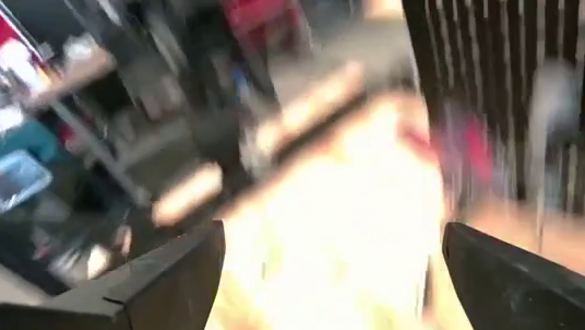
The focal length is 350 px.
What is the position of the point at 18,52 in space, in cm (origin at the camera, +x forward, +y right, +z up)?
(197.8, -151.1, 61.5)

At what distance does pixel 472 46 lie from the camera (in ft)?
0.98

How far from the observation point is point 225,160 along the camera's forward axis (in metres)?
0.66

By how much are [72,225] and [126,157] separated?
6.962 feet

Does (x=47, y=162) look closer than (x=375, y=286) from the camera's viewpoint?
No

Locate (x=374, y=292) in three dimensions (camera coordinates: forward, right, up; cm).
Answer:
(42.1, 10.0, -15.4)

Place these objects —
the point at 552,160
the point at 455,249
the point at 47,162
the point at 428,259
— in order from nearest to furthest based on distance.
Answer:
the point at 455,249, the point at 552,160, the point at 428,259, the point at 47,162

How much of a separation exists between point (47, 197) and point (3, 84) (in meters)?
0.69

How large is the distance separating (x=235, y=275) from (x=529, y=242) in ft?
1.31

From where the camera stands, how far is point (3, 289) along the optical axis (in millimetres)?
2586

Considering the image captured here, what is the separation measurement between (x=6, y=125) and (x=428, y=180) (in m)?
2.35

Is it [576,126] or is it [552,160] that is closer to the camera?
[576,126]

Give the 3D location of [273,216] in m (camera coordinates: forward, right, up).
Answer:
(0.611, -0.033, -0.090)

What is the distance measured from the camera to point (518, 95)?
302 mm

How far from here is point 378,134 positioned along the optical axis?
0.66 metres

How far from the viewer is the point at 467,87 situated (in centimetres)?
33.0

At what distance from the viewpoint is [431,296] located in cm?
38.6

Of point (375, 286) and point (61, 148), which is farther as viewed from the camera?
point (61, 148)

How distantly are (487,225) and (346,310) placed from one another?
7.93 inches

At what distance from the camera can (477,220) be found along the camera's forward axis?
0.43m

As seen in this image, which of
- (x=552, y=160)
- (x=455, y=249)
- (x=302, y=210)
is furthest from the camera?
(x=302, y=210)

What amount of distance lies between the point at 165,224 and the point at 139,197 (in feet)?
6.51

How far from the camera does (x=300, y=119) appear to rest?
2.693 ft
